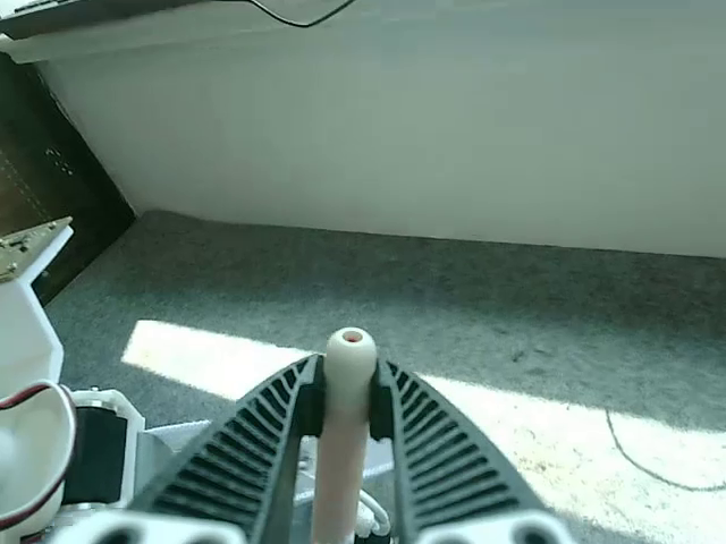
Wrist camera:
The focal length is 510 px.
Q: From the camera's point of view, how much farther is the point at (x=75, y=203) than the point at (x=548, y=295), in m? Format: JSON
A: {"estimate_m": 0.242}
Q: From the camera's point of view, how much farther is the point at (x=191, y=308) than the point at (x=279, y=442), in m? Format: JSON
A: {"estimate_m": 0.494}
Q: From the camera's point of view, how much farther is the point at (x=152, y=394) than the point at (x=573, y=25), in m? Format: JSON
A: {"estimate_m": 0.150}
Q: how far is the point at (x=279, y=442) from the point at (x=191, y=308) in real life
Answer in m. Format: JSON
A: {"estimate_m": 0.532}
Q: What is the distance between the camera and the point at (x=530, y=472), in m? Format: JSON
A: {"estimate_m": 0.358}
